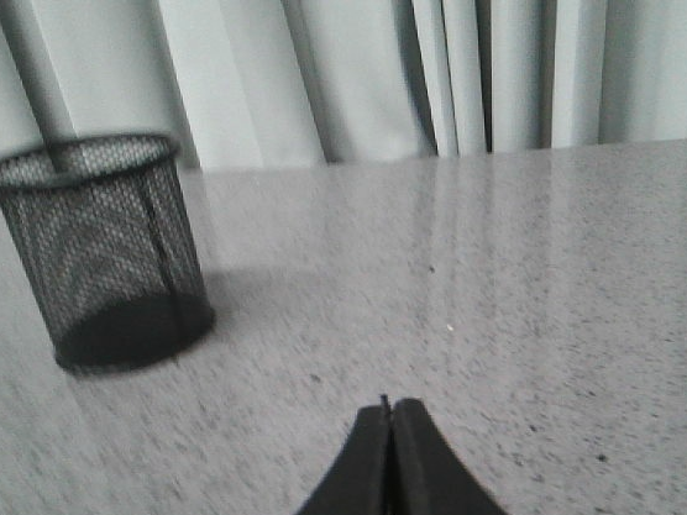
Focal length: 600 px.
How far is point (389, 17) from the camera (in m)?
0.58
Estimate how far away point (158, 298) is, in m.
0.29
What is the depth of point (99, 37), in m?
0.58
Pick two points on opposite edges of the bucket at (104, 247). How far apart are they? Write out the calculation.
Actual span: about 12.6 cm
Edges: (79, 138), (127, 367)
Span in pixels = sqrt((127 - 79)^2 + (367 - 138)^2) = 234 px
